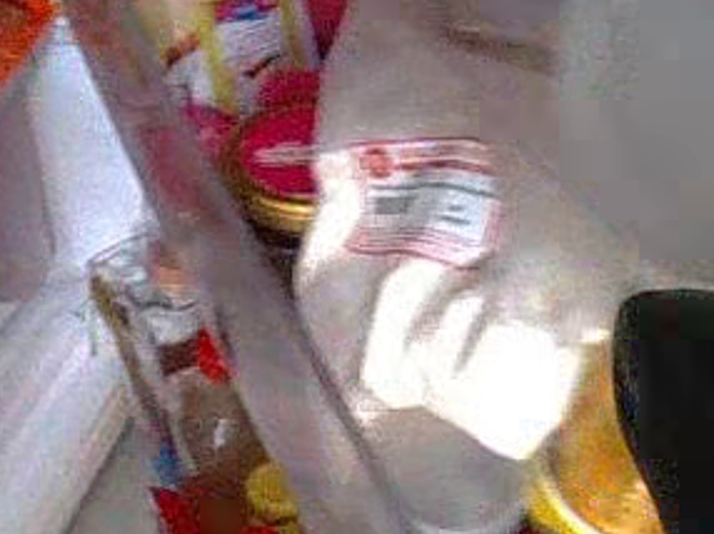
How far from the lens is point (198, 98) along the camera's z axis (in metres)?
0.384

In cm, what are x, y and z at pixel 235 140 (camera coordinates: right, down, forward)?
(-4.3, -4.4, 35.5)

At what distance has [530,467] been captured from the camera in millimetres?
269

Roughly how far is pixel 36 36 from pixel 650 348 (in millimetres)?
660

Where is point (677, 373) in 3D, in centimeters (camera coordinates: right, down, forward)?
(2.9, 1.0, 9.6)

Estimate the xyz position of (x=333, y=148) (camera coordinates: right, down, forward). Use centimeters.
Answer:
(-0.8, -3.6, 31.0)

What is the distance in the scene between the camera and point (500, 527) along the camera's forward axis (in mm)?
273

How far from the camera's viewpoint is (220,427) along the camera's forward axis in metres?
0.573

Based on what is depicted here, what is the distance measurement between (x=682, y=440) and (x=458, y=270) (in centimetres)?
17.2

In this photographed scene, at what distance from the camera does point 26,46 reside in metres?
0.678

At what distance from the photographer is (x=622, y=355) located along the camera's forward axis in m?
0.108

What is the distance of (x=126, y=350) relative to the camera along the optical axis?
635mm

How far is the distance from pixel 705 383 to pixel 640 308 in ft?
0.047

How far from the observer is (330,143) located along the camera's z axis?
0.310 meters

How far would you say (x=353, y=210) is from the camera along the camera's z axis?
0.301 metres

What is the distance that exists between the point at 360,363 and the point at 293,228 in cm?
5.9
